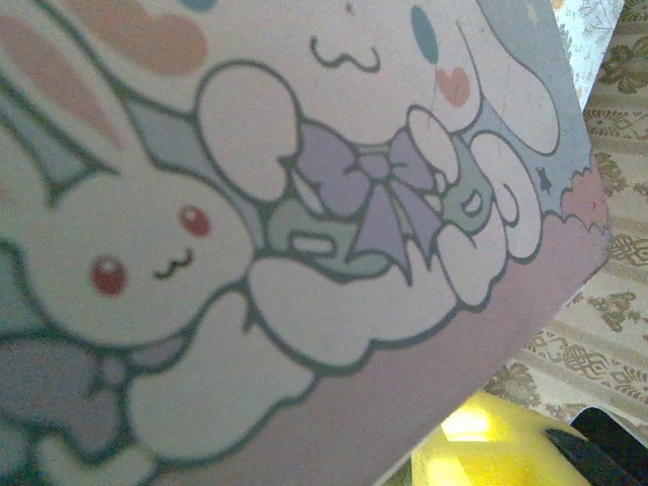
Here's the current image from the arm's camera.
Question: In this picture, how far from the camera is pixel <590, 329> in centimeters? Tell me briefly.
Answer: Approximately 46.5 centimetres.

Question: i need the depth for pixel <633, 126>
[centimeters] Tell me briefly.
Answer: Around 46.2 centimetres.

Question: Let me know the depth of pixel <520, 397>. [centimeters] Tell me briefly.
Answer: It's about 50.7 centimetres away.

